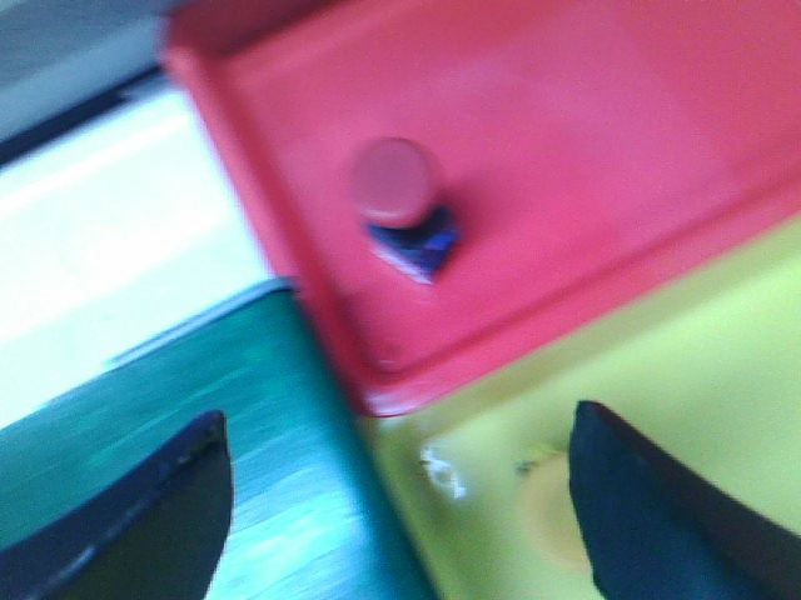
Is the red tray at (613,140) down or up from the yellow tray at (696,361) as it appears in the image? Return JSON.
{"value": "up"}
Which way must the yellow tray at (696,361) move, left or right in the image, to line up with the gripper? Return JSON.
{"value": "left"}
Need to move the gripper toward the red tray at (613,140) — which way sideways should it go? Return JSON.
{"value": "right"}
